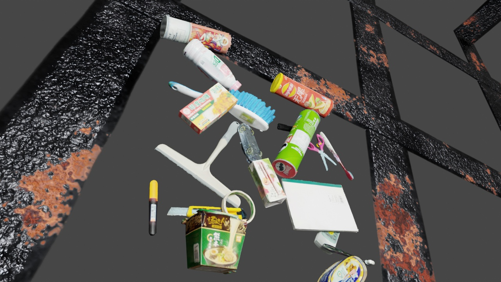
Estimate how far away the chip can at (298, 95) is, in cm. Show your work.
Edge pixels: (273, 80), (331, 110)
Actual size across the line of sight: about 22.1 cm
Size in the image = sqrt((331 - 273)^2 + (110 - 80)^2) = 65 px
Focal length: about 360 px
Depth = focal length * actual size / size in the image = 360 * 22.1 / 65 = 122.4 cm
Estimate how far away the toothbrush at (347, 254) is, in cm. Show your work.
Edge pixels: (322, 245), (374, 264)
Actual size across the line of sight: about 14.5 cm
Size in the image = sqrt((374 - 322)^2 + (264 - 245)^2) = 55 px
Depth = focal length * actual size / size in the image = 360 * 14.5 / 55 = 94.9 cm
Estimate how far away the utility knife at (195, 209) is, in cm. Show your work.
Edge pixels: (168, 210), (246, 213)
Actual size across the line of sight: about 17.9 cm
Size in the image = sqrt((246 - 168)^2 + (213 - 210)^2) = 78 px
Depth = focal length * actual size / size in the image = 360 * 17.9 / 78 = 82.6 cm
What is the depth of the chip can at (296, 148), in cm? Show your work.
Edge pixels: (316, 112), (280, 176)
Actual size across the line of sight: about 21.6 cm
Size in the image = sqrt((316 - 280)^2 + (176 - 112)^2) = 73 px
Depth = focal length * actual size / size in the image = 360 * 21.6 / 73 = 106.5 cm
